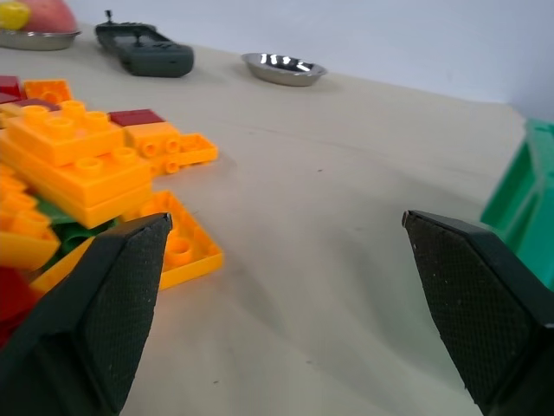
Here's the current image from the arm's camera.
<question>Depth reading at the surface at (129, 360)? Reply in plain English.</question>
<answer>About 7.3 centimeters from the camera.</answer>
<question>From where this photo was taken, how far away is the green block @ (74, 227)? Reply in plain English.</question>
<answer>15.8 centimeters or so.</answer>
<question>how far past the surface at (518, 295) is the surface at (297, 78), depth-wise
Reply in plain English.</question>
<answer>Looks like 45.1 centimeters.</answer>
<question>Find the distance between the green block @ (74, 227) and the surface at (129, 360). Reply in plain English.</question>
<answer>That's roughly 10.7 centimeters.</answer>
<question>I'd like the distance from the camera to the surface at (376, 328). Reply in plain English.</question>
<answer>Approximately 15.5 centimeters.</answer>
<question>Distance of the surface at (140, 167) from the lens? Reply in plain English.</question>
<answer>16.1 centimeters, roughly.</answer>
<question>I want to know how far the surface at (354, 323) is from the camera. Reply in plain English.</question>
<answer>It's roughly 15.6 centimeters from the lens.</answer>
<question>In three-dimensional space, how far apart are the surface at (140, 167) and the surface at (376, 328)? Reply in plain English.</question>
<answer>Straight line: 13.2 centimeters.</answer>
